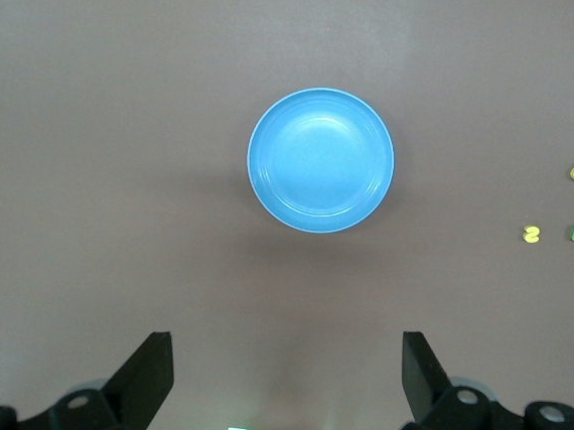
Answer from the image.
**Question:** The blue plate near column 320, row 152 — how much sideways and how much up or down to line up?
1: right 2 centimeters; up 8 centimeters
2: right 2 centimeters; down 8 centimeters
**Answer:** 1

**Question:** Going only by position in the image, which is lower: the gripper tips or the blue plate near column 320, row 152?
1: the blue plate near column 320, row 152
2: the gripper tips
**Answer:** 2

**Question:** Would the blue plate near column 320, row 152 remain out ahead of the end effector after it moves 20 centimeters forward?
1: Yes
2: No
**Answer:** 1

